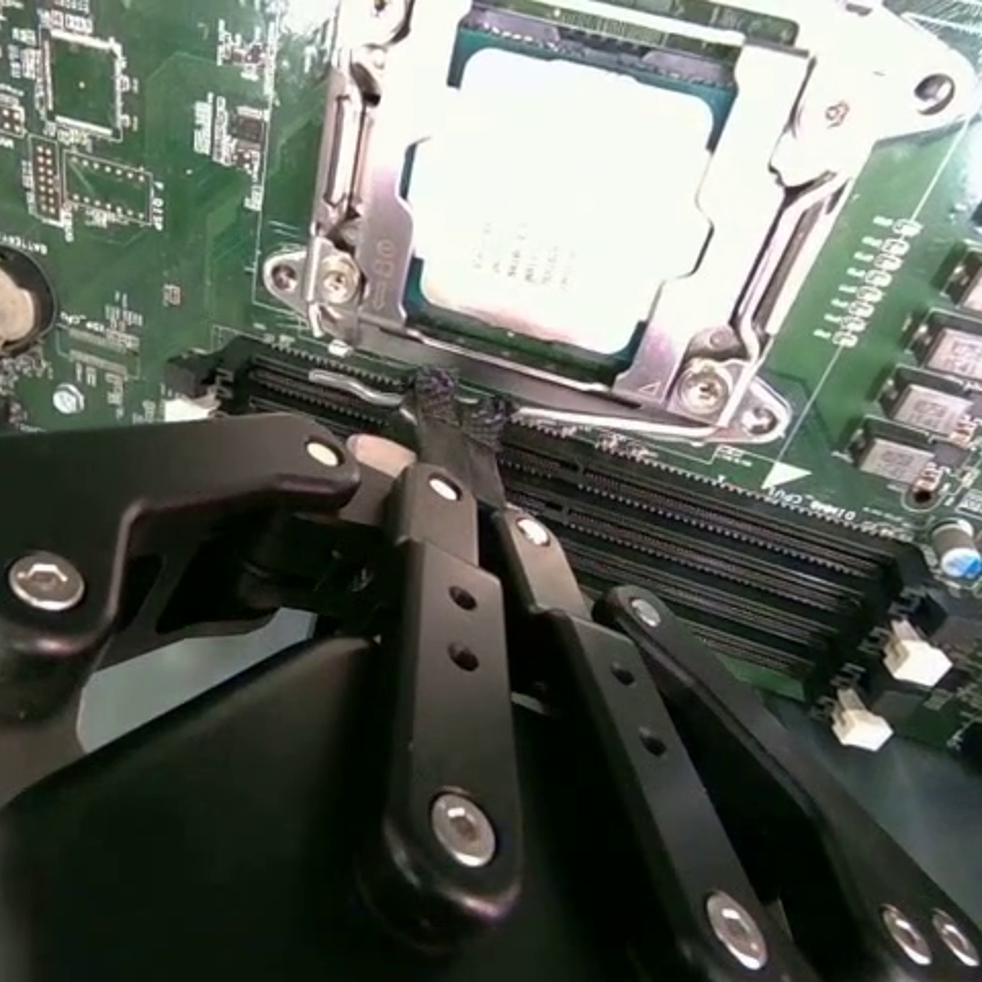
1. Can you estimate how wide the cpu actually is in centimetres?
4.8cm
